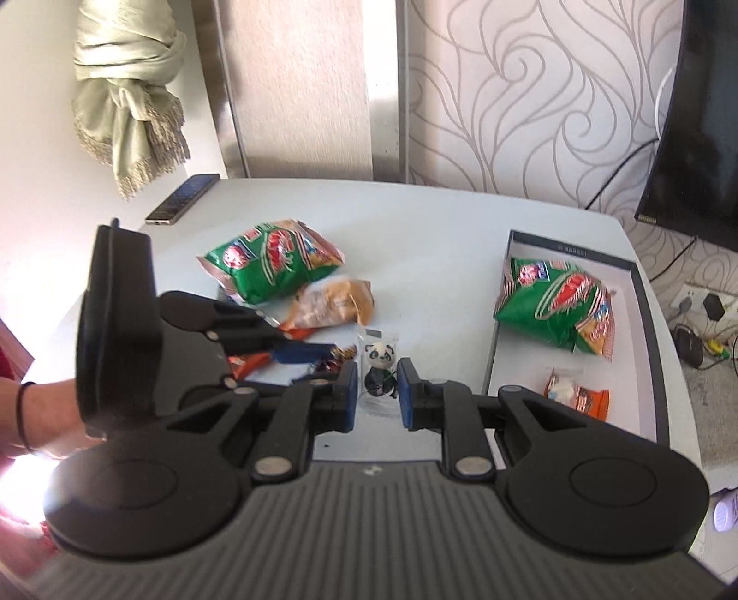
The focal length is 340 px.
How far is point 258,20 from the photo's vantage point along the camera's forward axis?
0.433 meters

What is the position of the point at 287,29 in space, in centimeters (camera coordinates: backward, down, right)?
(-44.3, -42.9, -14.6)

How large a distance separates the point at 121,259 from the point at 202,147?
2.179 ft

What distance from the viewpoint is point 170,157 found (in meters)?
0.527

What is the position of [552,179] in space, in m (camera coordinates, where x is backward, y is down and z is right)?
(-0.566, -0.201, 0.339)

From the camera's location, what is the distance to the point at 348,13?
16.03 inches

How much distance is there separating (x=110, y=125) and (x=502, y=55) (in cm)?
68.7

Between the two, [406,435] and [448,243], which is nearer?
[406,435]

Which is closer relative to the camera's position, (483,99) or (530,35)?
(530,35)

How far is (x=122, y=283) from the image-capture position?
10.8 cm

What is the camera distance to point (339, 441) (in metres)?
0.250

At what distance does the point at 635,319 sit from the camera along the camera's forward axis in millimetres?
296

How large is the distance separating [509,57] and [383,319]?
470 millimetres

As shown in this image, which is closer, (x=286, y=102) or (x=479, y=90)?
(x=479, y=90)

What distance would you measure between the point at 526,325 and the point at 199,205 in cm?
54.2

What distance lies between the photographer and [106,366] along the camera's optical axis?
0.303ft

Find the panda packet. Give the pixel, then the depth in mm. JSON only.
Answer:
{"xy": [379, 369], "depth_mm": 140}

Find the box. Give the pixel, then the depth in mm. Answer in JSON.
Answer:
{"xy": [643, 295], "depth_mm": 291}

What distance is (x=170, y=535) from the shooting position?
0.034m
